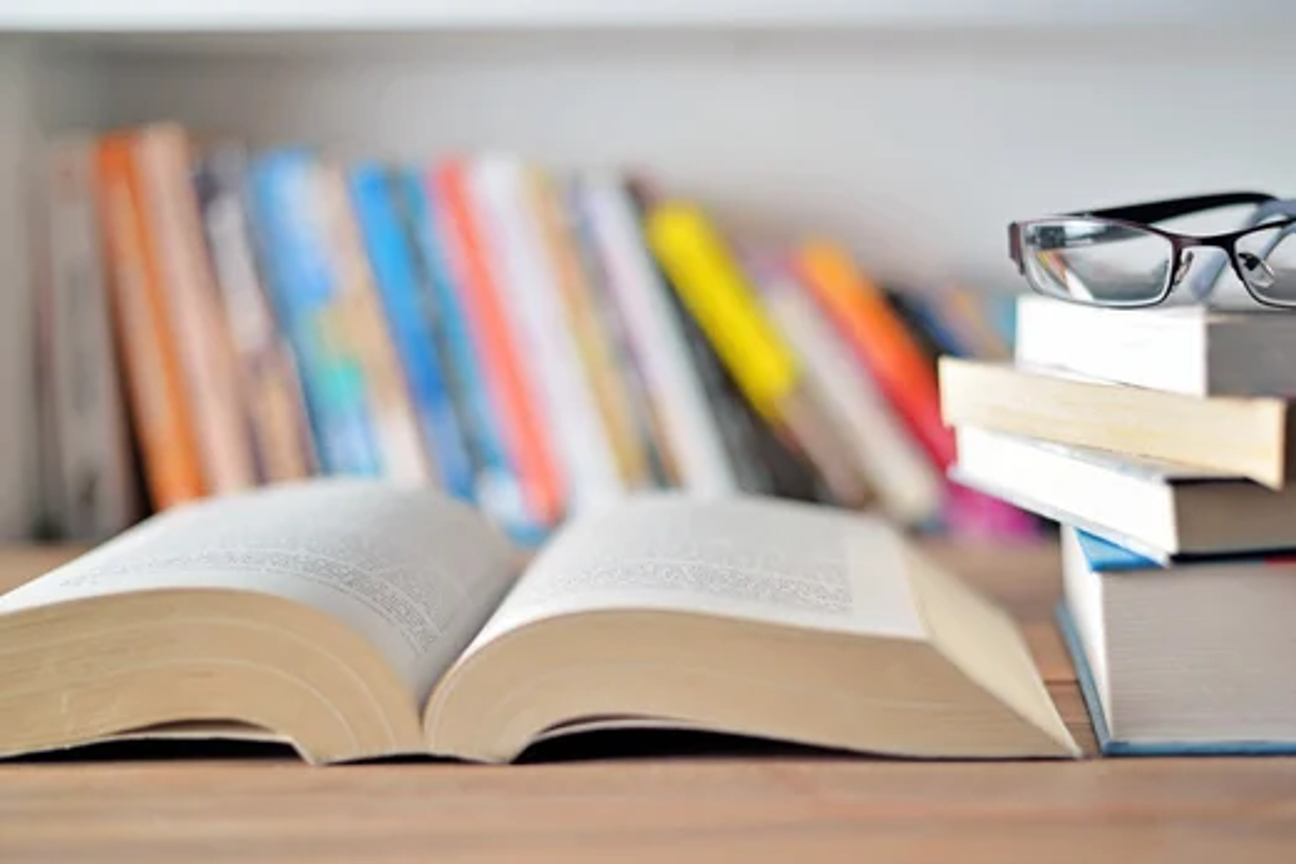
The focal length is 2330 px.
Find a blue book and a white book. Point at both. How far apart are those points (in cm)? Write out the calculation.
Blue book: pixel (465, 368), depth ≈ 111.5 cm
White book: pixel (547, 336), depth ≈ 111.2 cm
Offset in the image plane ≈ 4.2 cm
Depth offset = 111.5 - 111.2 = 0.3 cm
Total distance = sqrt(offset in the image plane^2 + depth offset^2) = sqrt(4.2^2 + 0.3^2) = 4.2 cm
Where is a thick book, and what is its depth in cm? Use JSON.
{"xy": [83, 356], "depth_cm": 111.5}
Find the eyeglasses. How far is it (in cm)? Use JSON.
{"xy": [1252, 252], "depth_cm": 80.9}
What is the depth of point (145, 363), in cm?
111.5
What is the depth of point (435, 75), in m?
1.183
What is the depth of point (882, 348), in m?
1.117
